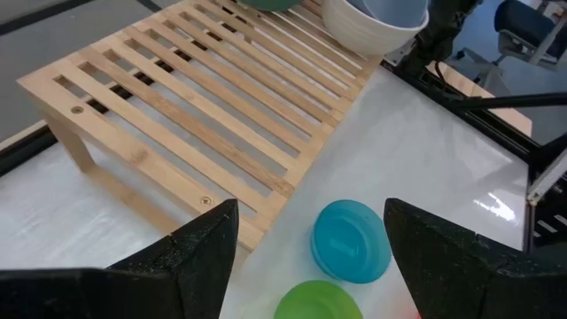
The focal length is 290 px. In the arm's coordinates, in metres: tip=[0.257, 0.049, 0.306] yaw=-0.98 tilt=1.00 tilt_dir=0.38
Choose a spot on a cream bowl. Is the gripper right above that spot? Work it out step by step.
Cream bowl: at (363, 26)
Where the gripper would land: (218, 316)
Error right in the image ≈ 0.111 m
Error up in the image ≈ 0.296 m
Image right, in the arm's axes = (cos(yaw), sin(yaw)) = (cos(-0.98), sin(-0.98)) = (0.557, -0.830)
Image up, in the arm's axes = (-sin(yaw), cos(yaw)) = (0.830, 0.557)
Move = error right × image right + error up × image up = 0.111 × (0.557, -0.830) + 0.296 × (0.830, 0.557) = (0.308, 0.073) m
New position = tip + move = (0.257, 0.049) + (0.308, 0.073) = (0.565, 0.122) m
Distance to move = √(0.308² + 0.073²) = 0.317 m
Lined up (within 0.02 m)? 0.317 ≥ 0.02, so no
